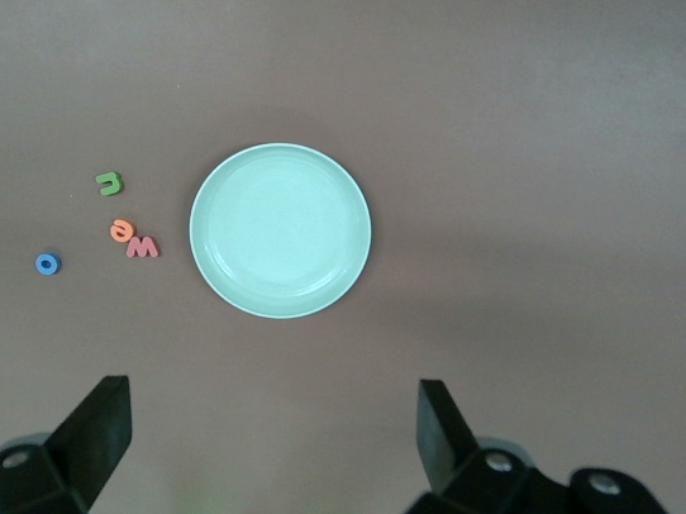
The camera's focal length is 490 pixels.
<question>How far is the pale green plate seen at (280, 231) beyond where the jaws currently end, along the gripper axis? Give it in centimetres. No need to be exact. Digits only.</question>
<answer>40</answer>
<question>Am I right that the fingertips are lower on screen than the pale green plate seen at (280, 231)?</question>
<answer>yep</answer>
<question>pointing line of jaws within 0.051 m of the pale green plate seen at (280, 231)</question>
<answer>yep</answer>
